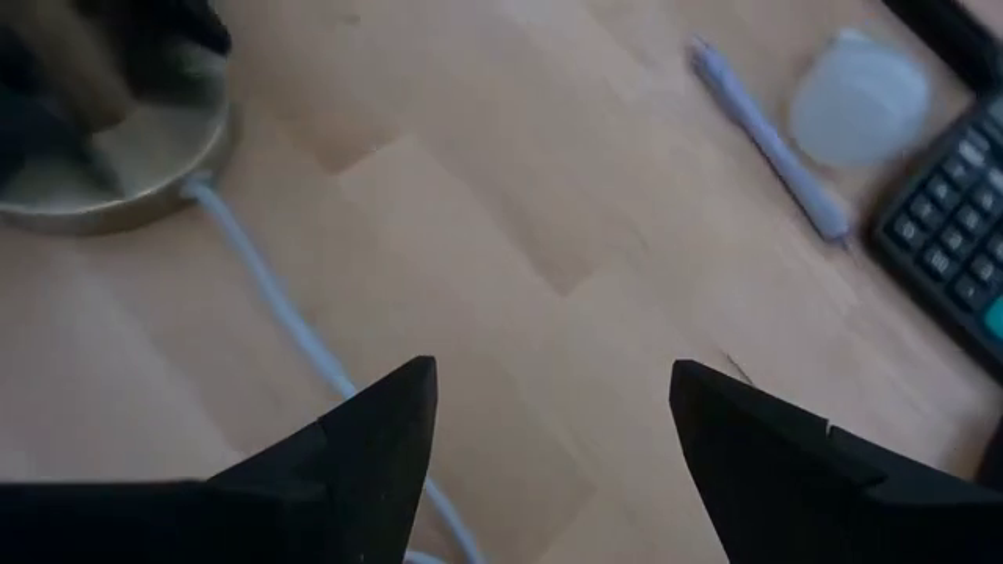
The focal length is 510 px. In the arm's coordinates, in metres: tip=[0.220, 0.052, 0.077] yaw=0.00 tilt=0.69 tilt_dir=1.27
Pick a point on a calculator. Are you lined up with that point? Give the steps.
Calculator: at (934, 240)
Where the gripper would land if it went straight down: (470, 403)
Gap right in the picture ≈ 0.257 m
Gap up in the picture ≈ 0.092 m
Picture right, in the arm's axes = (cos(yaw), sin(yaw)) = (cos(0.00), sin(0.00)) = (1.000, 0.000)
Picture up, in the arm's axes = (-sin(yaw), cos(yaw)) = (0.000, 1.000)
Move = gap right · picture right + gap up · picture up = 0.257 · (1.000, 0.000) + 0.092 · (0.000, 1.000) = (0.257, 0.092) m
Target = tip + move = (0.220, 0.052) + (0.257, 0.092) = (0.477, 0.144) m
Distance to move = √(0.257² + 0.092²) = 0.273 m
Lined up (within 0.02 m)? 0.273 ≥ 0.02, so no
